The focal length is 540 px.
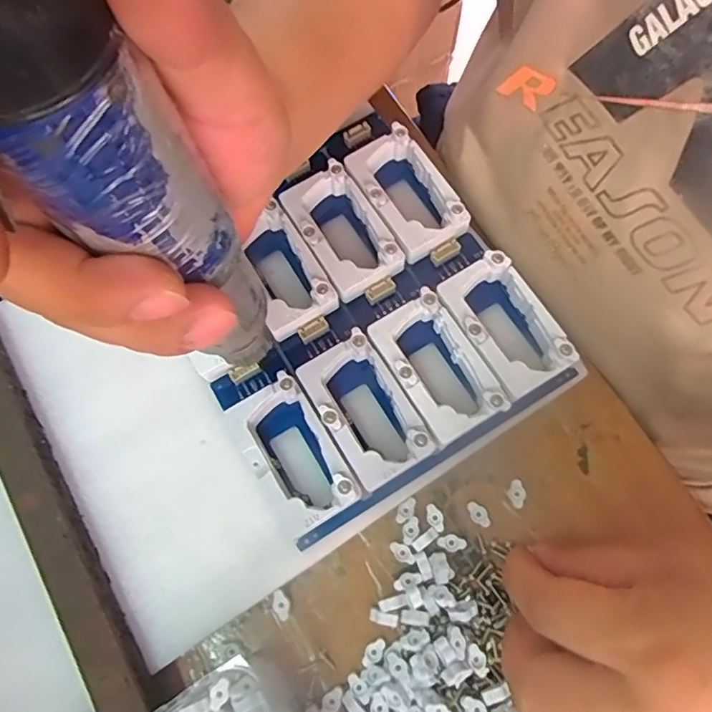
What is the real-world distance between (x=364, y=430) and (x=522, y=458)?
0.082m

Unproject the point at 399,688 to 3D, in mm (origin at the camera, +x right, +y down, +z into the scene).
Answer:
(19, 147, 238)

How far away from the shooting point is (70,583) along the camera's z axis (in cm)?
24.0

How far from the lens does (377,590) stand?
26.0 cm

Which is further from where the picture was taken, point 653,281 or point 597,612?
point 653,281

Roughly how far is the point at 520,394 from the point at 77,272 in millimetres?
196

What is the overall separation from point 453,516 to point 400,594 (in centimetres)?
4.5

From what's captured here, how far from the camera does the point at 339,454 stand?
0.823 feet

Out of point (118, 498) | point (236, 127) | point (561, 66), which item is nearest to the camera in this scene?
point (236, 127)

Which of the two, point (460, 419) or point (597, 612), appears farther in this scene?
point (460, 419)

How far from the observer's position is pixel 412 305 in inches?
10.71

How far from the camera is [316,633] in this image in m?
0.256

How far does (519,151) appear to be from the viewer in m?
0.275

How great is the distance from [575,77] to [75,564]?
312 millimetres

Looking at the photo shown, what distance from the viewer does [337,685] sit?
25.0 cm

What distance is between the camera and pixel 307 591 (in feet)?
0.858

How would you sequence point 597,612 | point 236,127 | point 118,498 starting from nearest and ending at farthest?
point 236,127 → point 597,612 → point 118,498

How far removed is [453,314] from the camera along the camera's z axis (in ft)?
0.873

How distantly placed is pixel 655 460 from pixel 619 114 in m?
0.166

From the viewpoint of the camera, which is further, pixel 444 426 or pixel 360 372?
pixel 360 372

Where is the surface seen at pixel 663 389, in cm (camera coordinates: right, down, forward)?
(15.4, 1.7, 27.1)

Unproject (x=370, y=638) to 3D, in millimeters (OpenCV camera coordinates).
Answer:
(7, 132, 253)

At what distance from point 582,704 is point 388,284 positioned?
0.195 metres
